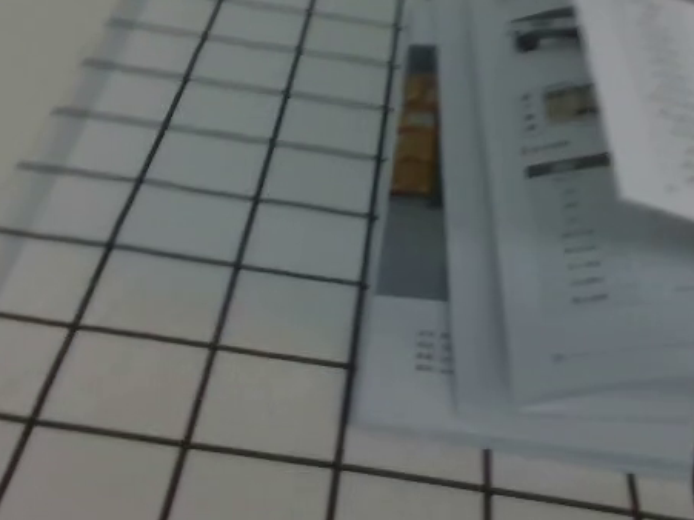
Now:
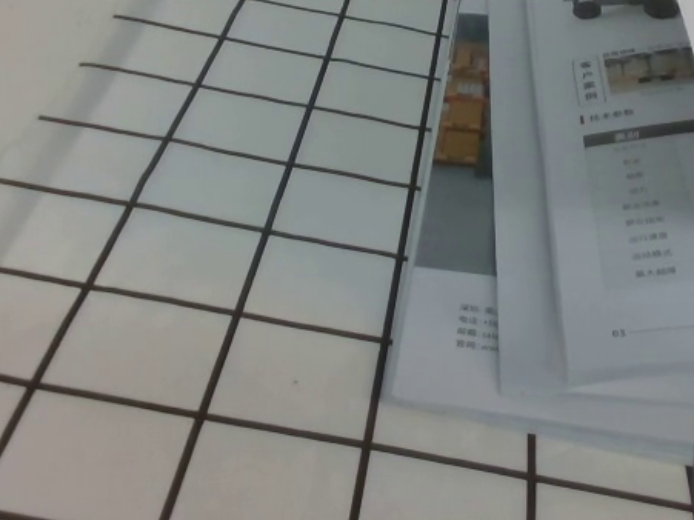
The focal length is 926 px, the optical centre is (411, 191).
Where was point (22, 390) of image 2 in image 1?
[21, 426]
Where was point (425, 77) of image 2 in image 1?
[380, 108]
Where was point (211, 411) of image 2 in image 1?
[195, 440]
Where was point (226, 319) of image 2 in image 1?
[204, 352]
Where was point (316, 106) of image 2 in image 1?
[278, 142]
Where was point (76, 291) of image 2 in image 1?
[64, 331]
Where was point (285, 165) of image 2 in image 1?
[251, 200]
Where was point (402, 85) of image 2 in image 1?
[358, 116]
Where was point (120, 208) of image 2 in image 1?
[100, 250]
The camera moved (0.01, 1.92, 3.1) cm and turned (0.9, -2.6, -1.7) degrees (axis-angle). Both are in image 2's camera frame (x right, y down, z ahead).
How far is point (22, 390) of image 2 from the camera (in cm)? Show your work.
Same point in image 1: (21, 426)
Lens distortion: small
With the camera's turn undone = (21, 426) rotated by (-0.9, 2.6, 1.7) degrees = (61, 426)
Disparity in x = 61 − 22 = 39 px
Pixels from centre = 61 − 411 = -350 px
Depth = (focal length × move right − pixels from centre × move ahead) ÷ disparity = (926 × 0.01 − (-350) × 3.1) ÷ 39 = (9.26 − (-1085)) ÷ 39 = 1094.26 ÷ 39 = 28.1 cm
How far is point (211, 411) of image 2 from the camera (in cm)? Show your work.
Same point in image 1: (195, 440)
Lens distortion: small
With the camera's turn undone = (195, 440) rotated by (-0.9, 2.6, 1.7) degrees = (231, 447)
Disparity in y = 447 − 411 = 36 px
Pixels from centre = 447 − 191 = 256 px
Depth = (focal length × move down − pixels from centre × move ahead) ÷ disparity = (926 × 1.92 − 256 × 3.1) ÷ 36 = (1777.92 − 793.6) ÷ 36 = 984.32 ÷ 36 = 27.3 cm
